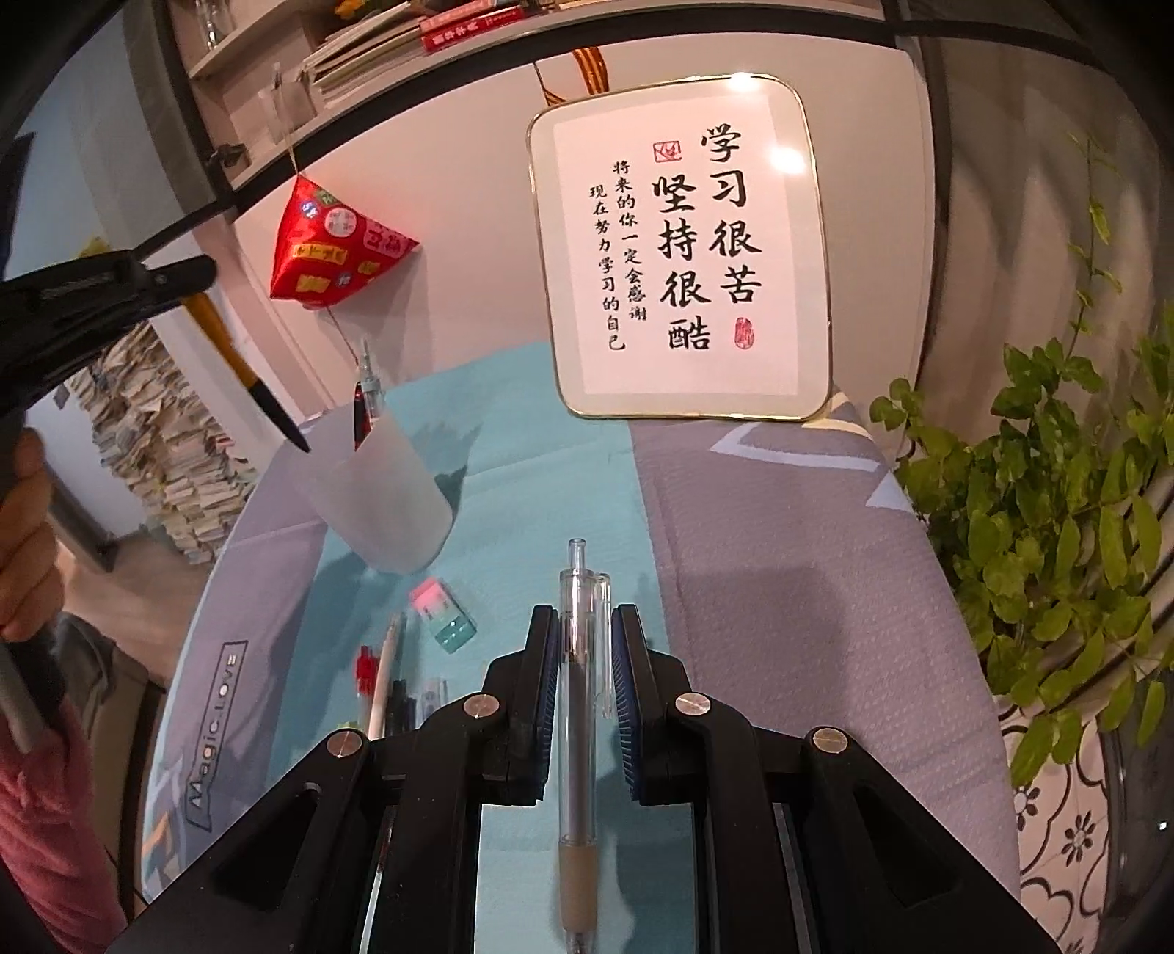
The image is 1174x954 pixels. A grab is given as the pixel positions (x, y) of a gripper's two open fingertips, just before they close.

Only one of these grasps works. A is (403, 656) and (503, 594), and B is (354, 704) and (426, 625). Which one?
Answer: A

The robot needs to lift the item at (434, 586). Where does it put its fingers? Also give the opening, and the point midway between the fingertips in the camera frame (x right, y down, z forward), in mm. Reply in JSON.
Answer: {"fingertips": [[415, 636], [470, 590]], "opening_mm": 43, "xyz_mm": [-80, 64, 244]}

